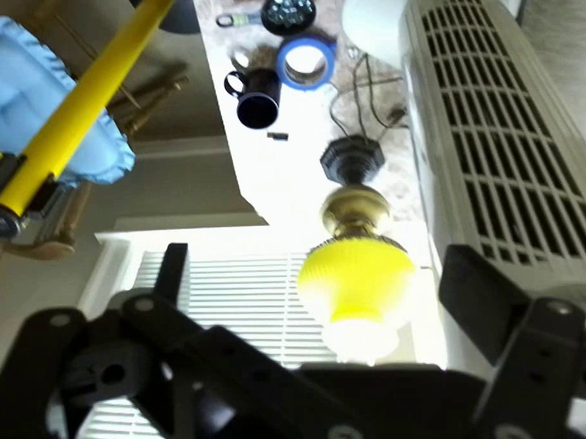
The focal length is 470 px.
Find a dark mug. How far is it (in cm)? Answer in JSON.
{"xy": [260, 94], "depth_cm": 84.7}
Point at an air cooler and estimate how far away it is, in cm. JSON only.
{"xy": [524, 203], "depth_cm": 32.1}
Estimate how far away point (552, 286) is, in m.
0.271
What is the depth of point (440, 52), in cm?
51.6
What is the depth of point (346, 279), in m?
0.720
